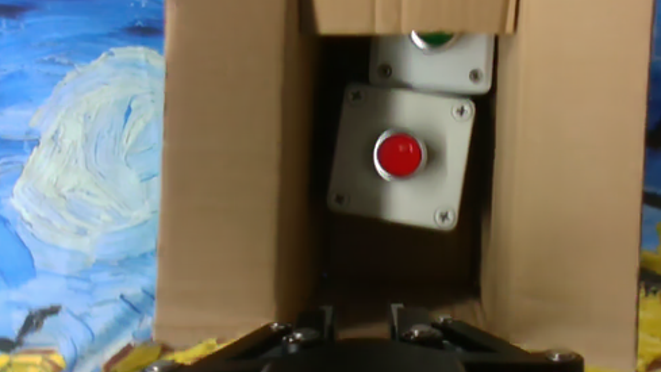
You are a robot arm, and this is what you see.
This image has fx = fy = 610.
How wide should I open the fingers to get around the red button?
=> Around 0.025 m, I'd say.
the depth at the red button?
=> Its depth is about 0.322 m.
